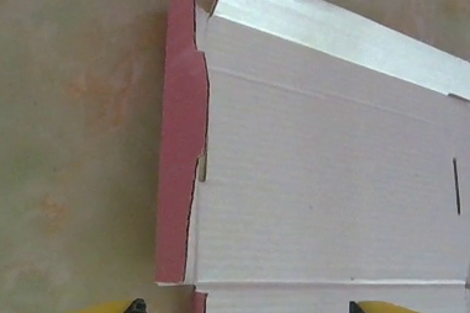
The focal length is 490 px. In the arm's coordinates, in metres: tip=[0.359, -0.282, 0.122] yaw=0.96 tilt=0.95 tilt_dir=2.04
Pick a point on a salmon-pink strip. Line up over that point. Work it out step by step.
Salmon-pink strip: pixel (179, 168)
Spot straight below the gripper: (87, 288)
Gap right in the image: about 0.021 m
Gap up in the image: about 0.044 m
Image right, in the arm's axes = (cos(yaw), sin(yaw)) = (cos(0.96), sin(0.96)) = (0.574, 0.819)
Image up, in the arm's axes = (-sin(yaw), cos(yaw)) = (-0.819, 0.574)
Move = gap right * image right + gap up * image up = 0.021 * (0.574, 0.819) + 0.044 * (-0.819, 0.574) = (-0.024, 0.042) m
Goal = tip + move = (0.359, -0.282) + (-0.024, 0.042) = (0.335, -0.240) m
Length of the move = sqrt((-0.024)^2 + 0.042^2) = 0.048 m
Lined up already (within 0.02 m)? 0.048 >= 0.02, so no
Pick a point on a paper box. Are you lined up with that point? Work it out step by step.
Paper box: pixel (339, 180)
Spot straight below the gripper: (87, 288)
Gap right in the image: about 0.132 m
Gap up in the image: about 0.059 m
Image right, in the arm's axes = (cos(yaw), sin(yaw)) = (cos(0.96), sin(0.96)) = (0.574, 0.819)
Image up, in the arm's axes = (-sin(yaw), cos(yaw)) = (-0.819, 0.574)
Move = gap right * image right + gap up * image up = 0.132 * (0.574, 0.819) + 0.059 * (-0.819, 0.574) = (0.027, 0.142) m
Goal = tip + move = (0.359, -0.282) + (0.027, 0.142) = (0.386, -0.140) m
Length of the move = sqrt(0.027^2 + 0.142^2) = 0.145 m
Lined up (within 0.02 m)? 0.145 >= 0.02, so no
